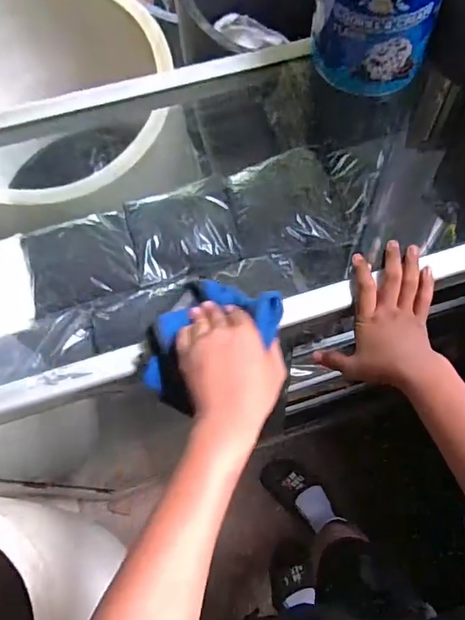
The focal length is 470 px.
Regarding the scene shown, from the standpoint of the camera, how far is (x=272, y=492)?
134.2cm

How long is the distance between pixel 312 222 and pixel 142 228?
27.3 centimetres

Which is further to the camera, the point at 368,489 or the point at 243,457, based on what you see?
the point at 368,489

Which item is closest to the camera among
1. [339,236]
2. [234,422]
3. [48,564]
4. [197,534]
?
[197,534]

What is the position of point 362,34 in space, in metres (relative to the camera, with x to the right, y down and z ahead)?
(0.156, -0.308, 0.596)

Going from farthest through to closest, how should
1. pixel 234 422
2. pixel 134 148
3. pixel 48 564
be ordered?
pixel 134 148 → pixel 48 564 → pixel 234 422

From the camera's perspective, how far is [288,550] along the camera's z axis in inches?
50.69

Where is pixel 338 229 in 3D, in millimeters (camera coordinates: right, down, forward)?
(180, -127, 801)

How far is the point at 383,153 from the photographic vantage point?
80.2 cm

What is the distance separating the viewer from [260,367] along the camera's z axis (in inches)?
17.73

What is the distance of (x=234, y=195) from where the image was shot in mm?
850

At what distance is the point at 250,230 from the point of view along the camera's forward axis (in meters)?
0.822

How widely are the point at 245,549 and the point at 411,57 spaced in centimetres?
120.9

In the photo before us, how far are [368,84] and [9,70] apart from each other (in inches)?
34.12

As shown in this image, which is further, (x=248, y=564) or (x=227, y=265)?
(x=248, y=564)

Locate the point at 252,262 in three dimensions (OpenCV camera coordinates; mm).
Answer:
(38, -69, 792)

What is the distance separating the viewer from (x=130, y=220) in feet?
2.750

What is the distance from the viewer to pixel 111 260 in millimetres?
822

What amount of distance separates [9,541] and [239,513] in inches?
31.64

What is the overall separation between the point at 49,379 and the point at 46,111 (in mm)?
385

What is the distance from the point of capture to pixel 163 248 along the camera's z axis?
0.808m

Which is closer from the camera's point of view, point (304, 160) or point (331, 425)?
point (304, 160)

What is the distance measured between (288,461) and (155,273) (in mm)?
803
